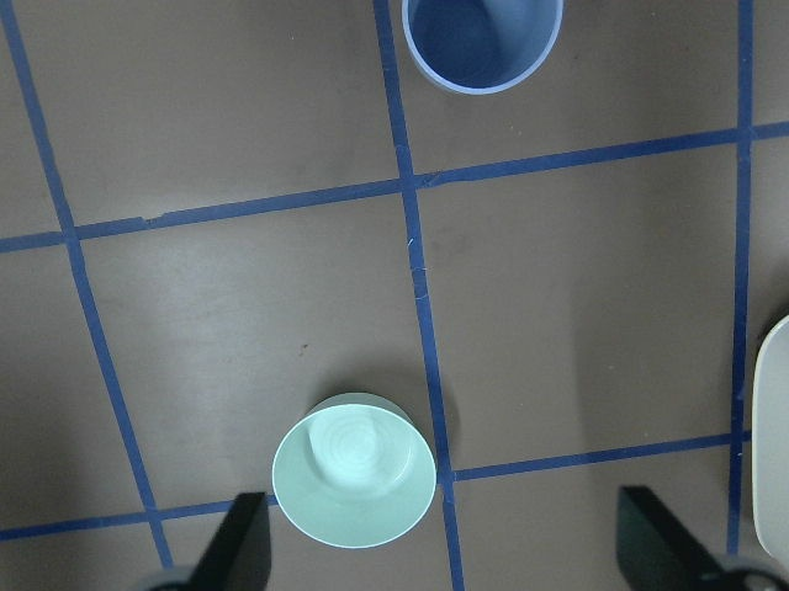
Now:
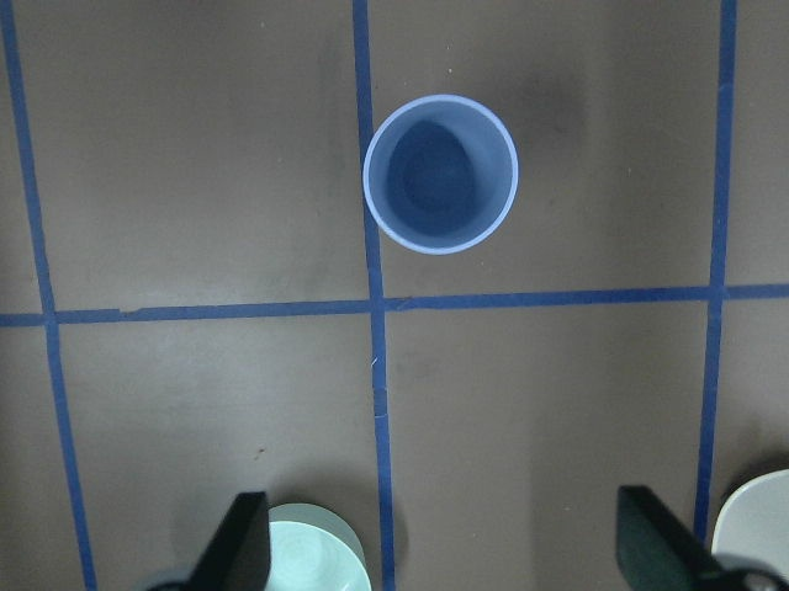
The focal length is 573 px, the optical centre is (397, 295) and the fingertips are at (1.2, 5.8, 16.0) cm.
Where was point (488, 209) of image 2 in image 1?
[520, 61]
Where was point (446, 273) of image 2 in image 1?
[476, 142]
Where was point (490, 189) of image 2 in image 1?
[521, 41]
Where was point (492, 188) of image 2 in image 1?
[524, 39]
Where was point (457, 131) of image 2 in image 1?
out of view
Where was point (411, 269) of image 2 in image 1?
[439, 141]
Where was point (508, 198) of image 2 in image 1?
[549, 41]
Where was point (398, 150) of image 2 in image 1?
[419, 12]
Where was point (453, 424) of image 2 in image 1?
[493, 296]
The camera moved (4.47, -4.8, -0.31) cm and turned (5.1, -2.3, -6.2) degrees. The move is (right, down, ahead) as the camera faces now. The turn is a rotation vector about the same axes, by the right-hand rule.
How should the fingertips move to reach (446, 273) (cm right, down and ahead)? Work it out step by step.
Match in image 1: (476, 142)
Lens distortion: small
Without the rotation = (476, 142) rotated by (-5.1, 2.3, 6.2) degrees = (511, 205)
Parallax in y = 205 − 273 = -68 px
Pixels from centre = 205 − 295 = -90 px
Depth = (focal length × move down − pixels from centre × move ahead) / parallax = (573 × (-4.8) − (-90) × (-0.31)) / (-68) = (-2750.4 − 27.9) / (-68) = -2778.3 / (-68) = 40.9 cm
Right of the camera = (x − centre x) × depth / focal length = (446 − 397) × 40.9 / 573 = 3.5 cm
Down from the camera = (y − centre y) × depth / focal length = (273 − 295) × 40.9 / 573 = -1.6 cm
Offset = (right, down, depth) − fingertips = (3.5, -1.6, 40.9) − (1.2, 5.8, 16.0) = (2.3, -7.4, 24.9) cm
Would the fingertips close on that exact spot? no
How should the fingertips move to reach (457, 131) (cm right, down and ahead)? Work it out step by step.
Match in image 1: out of view, so can't triangulate
Depth ≈ 36.2 cm
Right of the camera = (x − centre x) × depth / focal length = (457 − 397) × 36.2 / 573 = 3.8 cm
Down from the camera = (y − centre y) × depth / focal length = (131 − 295) × 36.2 / 573 = -10.4 cm
Offset = (right, down, depth) − fingertips = (3.8, -10.4, 36.2) − (1.2, 5.8, 16.0) = (2.6, -16.2, 20.2) cm
Would the fingertips close on that exact spot? no
